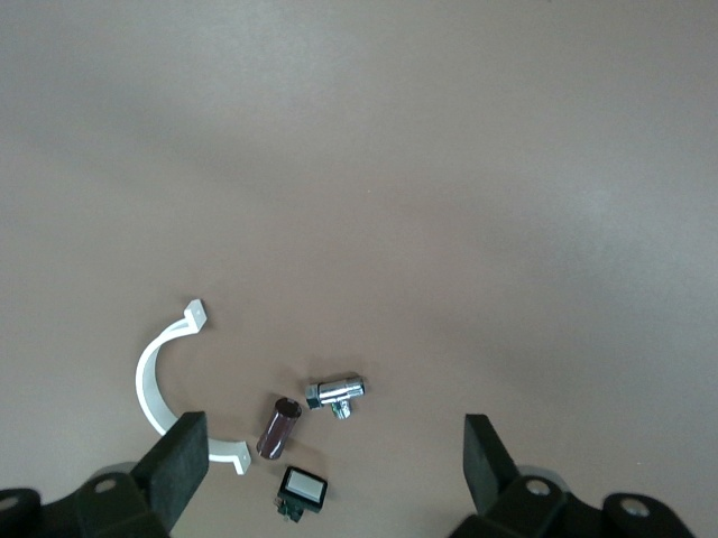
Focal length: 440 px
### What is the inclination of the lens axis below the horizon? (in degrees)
72

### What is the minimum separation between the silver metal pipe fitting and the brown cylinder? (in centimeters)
1.6

